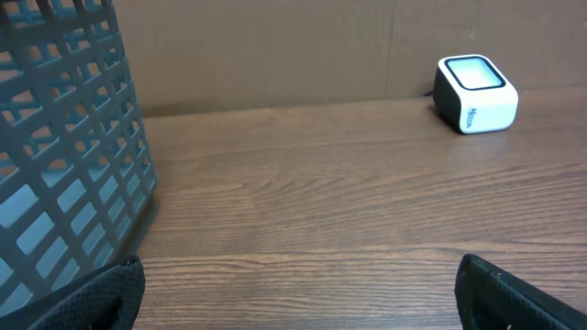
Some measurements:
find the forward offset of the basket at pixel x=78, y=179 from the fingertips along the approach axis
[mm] 137 mm from the fingertips.
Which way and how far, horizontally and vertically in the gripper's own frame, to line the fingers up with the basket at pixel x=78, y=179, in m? Shift 0.173 m left and 0.042 m down.
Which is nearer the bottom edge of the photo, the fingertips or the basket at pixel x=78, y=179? The fingertips are closer to the bottom edge than the basket at pixel x=78, y=179.
